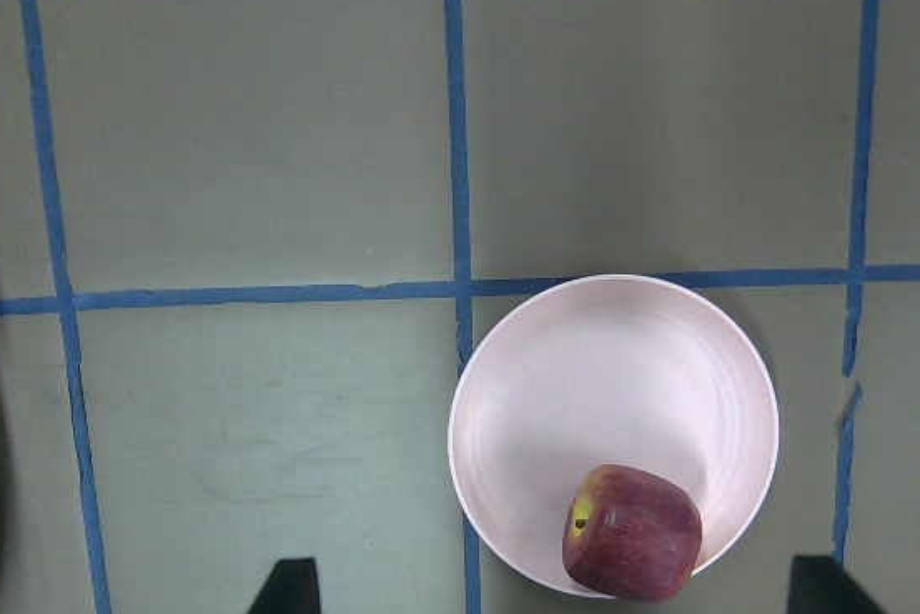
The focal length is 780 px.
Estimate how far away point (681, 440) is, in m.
0.488
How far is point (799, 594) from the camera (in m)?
0.140
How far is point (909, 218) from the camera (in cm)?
47.0
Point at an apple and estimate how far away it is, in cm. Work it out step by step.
Location: (633, 531)
Opposite edges: (567, 517), (698, 550)
Span in the image = sqrt((698 - 567)^2 + (550 - 517)^2) = 135 px
Physical span ≈ 7.7 cm
Depth = focal length * physical span / span in the image = 780 * 7.7 / 135 = 44.5 cm
